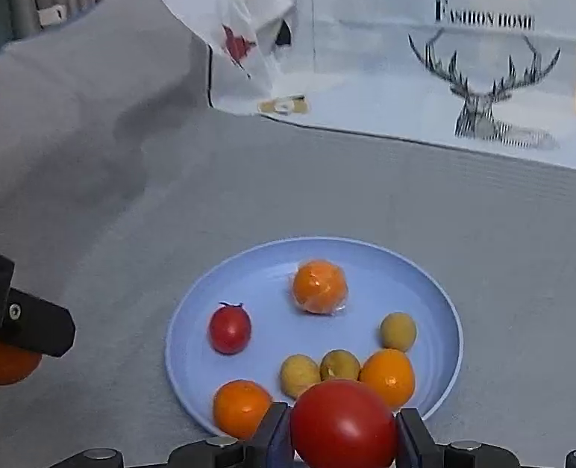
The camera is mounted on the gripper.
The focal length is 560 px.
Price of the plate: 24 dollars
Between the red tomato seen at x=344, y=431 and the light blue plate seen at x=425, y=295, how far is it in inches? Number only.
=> 10.9
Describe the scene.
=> A pale blue plate holding small round fruit-like items in orange, red and yellowish-green sits on a grey surface. In front, dark gripper fingers hold a shiny red, round object. Behind the plate is a white printed material with a deer design.
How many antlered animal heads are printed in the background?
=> There is one antlered head printed in the background.
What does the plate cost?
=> 24 dollars
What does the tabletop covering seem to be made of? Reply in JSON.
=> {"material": "fabric"}
